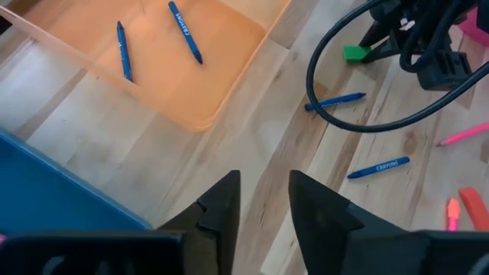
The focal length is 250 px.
Does the blue crayon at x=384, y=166 lie within pixel columns 0 to width / 2?
Answer: No
Would pulling the blue crayon to the right bring it closer to the centre of the photo?
Answer: No
